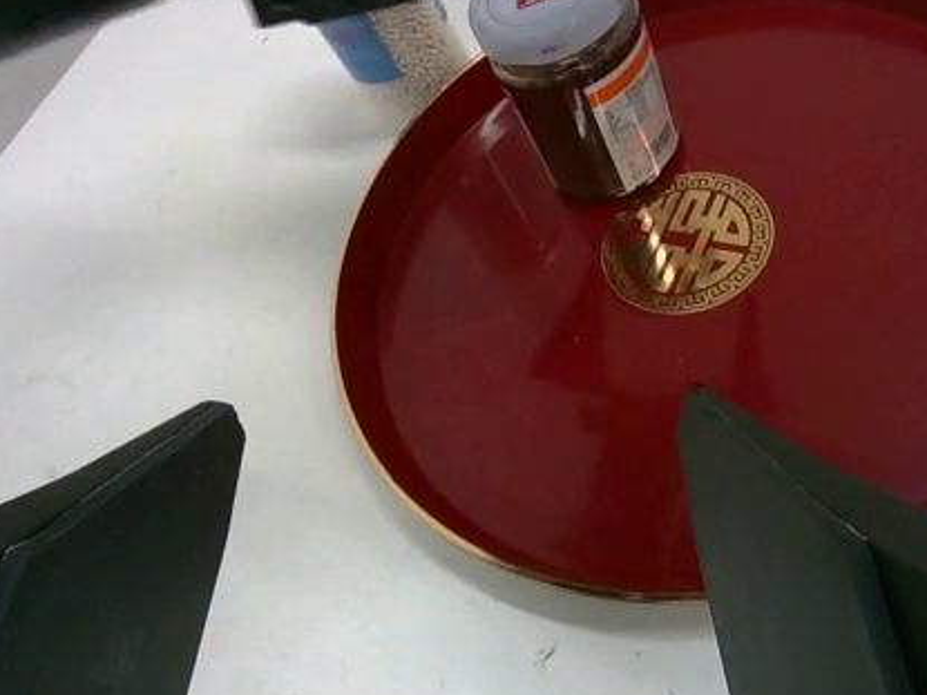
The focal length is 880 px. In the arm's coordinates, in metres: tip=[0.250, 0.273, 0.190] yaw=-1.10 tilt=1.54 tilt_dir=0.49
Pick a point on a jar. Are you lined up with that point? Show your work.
Jar: at (559, 27)
Spot straight below the gripper: (690, 673)
Offset right in the picture ~ 0.007 m, after correcting for the viewing angle (in raw pixels, the point is left of the landing spot)
Offset up in the picture ~ 0.190 m
Picture right, in the arm's axes = (cos(yaw), sin(yaw)) = (cos(-1.10), sin(-1.10)) = (0.454, -0.891)
Picture up, in the arm's axes = (-sin(yaw), cos(yaw)) = (0.891, 0.454)
Move = offset right * picture right + offset up * picture up = 0.007 * (0.454, -0.891) + 0.190 * (0.891, 0.454) = (0.172, 0.080) m
Target = tip + move = (0.250, 0.273) + (0.172, 0.080) = (0.422, 0.353) m
Length of the move = sqrt(0.172**2 + 0.080**2) = 0.190 m
Lined up (within 0.02 m)? 0.190 >= 0.02, so no
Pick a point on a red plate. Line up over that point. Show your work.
Red plate: at (896, 222)
Spot straight below the gripper: (690, 673)
Offset right in the picture ~ 0.101 m
Offset up in the picture ~ 0.146 m
Picture right, in the arm's axes = (cos(yaw), sin(yaw)) = (cos(-1.10), sin(-1.10)) = (0.454, -0.891)
Picture up, in the arm's axes = (-sin(yaw), cos(yaw)) = (0.891, 0.454)
Move = offset right * picture right + offset up * picture up = 0.101 * (0.454, -0.891) + 0.146 * (0.891, 0.454) = (0.176, -0.024) m
Target = tip + move = (0.250, 0.273) + (0.176, -0.024) = (0.426, 0.249) m
Length of the move = sqrt(0.176**2 + (-0.024)**2) = 0.178 m
Lined up before moving (within 0.02 m)? 0.178 >= 0.02, so no
